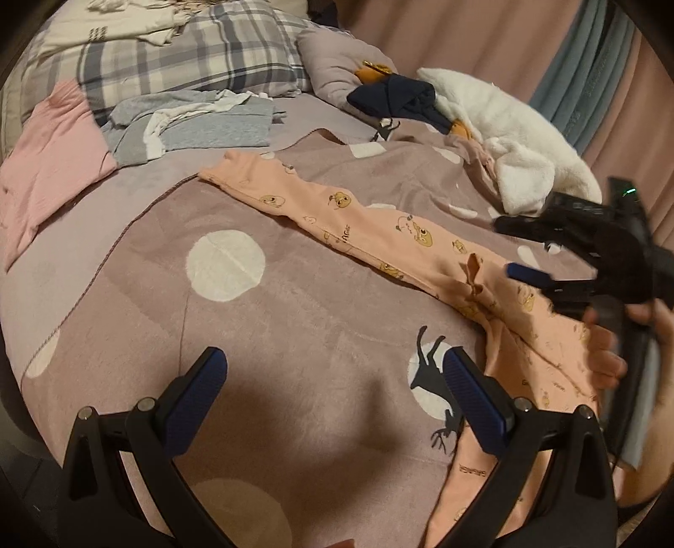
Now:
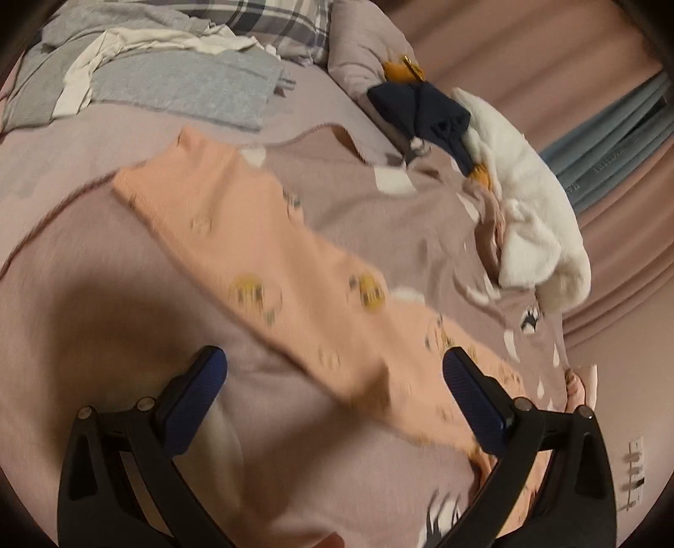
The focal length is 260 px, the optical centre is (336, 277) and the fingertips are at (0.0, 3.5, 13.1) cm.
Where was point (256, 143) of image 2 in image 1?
[268, 151]
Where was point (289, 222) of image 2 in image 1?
[287, 175]
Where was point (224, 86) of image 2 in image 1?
[240, 126]
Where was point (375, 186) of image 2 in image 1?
[352, 155]
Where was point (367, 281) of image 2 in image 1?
[339, 195]
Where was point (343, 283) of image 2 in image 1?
[325, 198]
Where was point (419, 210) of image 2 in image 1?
[391, 162]
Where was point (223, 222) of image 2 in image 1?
[254, 179]
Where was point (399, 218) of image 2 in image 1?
[372, 169]
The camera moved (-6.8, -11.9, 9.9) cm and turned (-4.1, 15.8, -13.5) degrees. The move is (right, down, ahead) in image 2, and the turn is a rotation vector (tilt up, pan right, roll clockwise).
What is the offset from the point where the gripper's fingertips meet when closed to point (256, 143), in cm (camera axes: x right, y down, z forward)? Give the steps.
In image 1: (268, 151)
Lens distortion: too large to triangulate
Depth ≈ 17.7 cm
Right of the camera ≈ -6.3 cm
Down from the camera ≈ -10.5 cm
From the fingertips = (right, down, depth) - fingertips = (-6.3, -10.5, 17.7) - (0.0, 3.5, 13.1) = (-6.3, -14.0, 4.6) cm
Would the fingertips close on that exact spot? no
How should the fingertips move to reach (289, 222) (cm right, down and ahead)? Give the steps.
In image 1: (287, 175)
Lens distortion: too large to triangulate
Depth ≈ 13.7 cm
Right of the camera ≈ -2.6 cm
Down from the camera ≈ -3.0 cm
From the fingertips = (right, down, depth) - fingertips = (-2.6, -3.0, 13.7) - (0.0, 3.5, 13.1) = (-2.6, -6.5, 0.6) cm
Would the fingertips close on that exact spot? no
